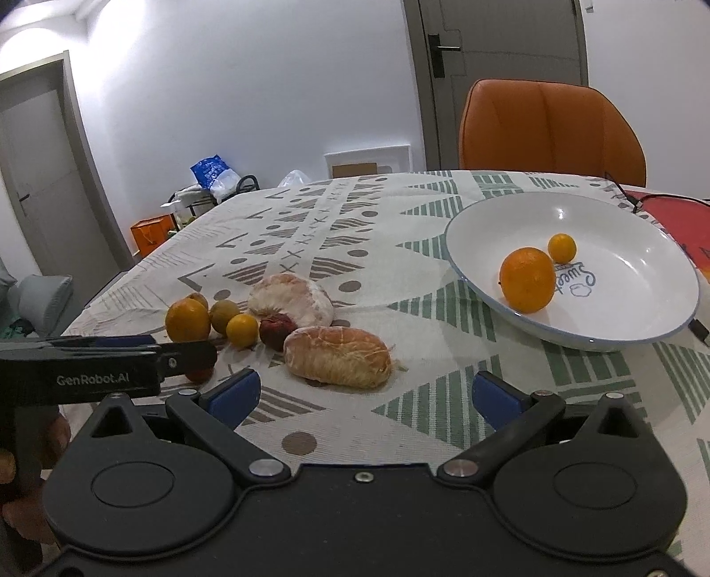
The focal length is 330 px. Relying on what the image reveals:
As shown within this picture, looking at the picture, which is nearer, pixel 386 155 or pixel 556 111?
pixel 556 111

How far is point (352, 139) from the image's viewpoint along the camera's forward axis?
1.61m

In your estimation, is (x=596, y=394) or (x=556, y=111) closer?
(x=596, y=394)

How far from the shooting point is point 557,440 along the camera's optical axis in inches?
2.94

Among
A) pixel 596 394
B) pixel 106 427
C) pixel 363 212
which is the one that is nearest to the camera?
pixel 106 427

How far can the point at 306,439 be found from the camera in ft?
0.53

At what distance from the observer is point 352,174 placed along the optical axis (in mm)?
1679

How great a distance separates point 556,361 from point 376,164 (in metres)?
1.63

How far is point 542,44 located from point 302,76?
1232 mm

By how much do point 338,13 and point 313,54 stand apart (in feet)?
0.87

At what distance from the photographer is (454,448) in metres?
0.14

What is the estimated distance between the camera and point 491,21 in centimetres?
107.8

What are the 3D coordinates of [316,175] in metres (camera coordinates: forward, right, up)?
(1.766, -0.267, 0.658)

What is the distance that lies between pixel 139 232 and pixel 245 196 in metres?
2.19

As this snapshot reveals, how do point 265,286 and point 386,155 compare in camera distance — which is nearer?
point 265,286

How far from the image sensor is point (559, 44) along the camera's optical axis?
3.410 ft

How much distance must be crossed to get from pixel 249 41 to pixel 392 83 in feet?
2.76

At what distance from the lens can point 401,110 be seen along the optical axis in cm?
146.8

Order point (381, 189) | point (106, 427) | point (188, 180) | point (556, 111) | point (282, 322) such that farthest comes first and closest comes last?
point (188, 180) → point (556, 111) → point (381, 189) → point (282, 322) → point (106, 427)

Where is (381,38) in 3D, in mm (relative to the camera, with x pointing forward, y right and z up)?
(1257, 83, 1234)

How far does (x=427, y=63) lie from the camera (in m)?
1.29

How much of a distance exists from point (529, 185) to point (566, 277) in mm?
224

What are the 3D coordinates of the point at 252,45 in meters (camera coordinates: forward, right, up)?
(1.359, -0.611, 1.348)
